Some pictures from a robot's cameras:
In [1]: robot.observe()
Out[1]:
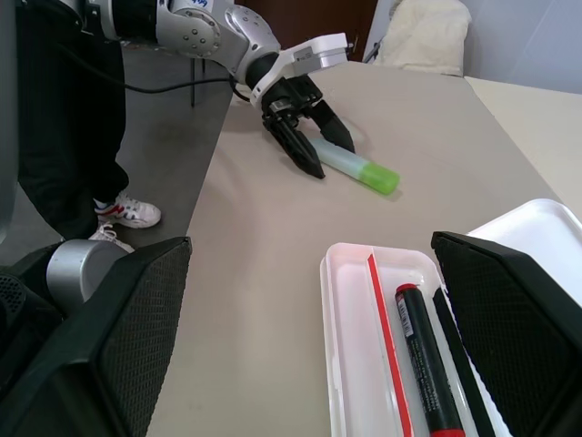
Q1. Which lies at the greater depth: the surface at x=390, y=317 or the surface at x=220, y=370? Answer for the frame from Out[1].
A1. surface at x=390, y=317

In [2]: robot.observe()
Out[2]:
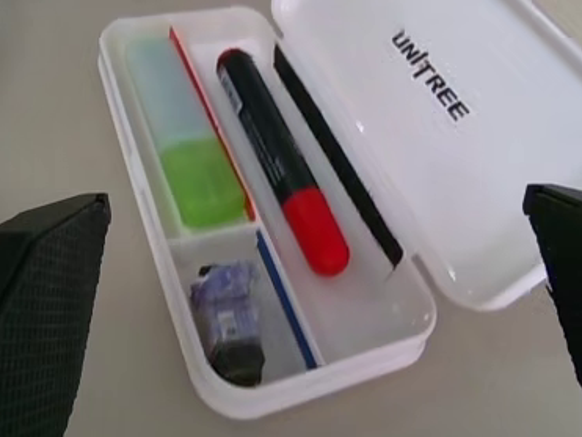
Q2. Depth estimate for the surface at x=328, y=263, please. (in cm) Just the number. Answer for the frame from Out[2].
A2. 24.0

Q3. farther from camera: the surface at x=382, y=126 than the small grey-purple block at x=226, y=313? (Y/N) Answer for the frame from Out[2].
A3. Y

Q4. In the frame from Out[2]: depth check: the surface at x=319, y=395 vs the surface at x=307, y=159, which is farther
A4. surface at x=307, y=159

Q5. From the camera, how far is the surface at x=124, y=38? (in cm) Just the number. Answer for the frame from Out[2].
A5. 30.6

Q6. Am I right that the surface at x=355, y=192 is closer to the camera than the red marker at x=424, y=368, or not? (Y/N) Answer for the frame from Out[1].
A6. N

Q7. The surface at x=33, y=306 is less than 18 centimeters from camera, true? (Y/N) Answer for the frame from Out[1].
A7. N

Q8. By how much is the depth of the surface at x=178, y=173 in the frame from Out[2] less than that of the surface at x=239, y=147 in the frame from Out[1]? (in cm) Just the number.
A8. 13.6

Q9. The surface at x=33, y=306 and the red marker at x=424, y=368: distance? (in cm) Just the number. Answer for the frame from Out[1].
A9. 33.2

